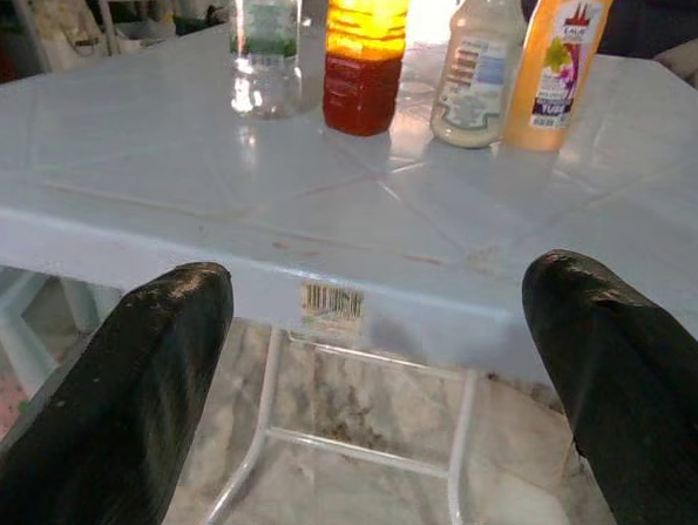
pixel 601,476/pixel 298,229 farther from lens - pixel 298,229
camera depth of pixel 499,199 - 12.2 inches
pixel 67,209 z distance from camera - 10.2 inches
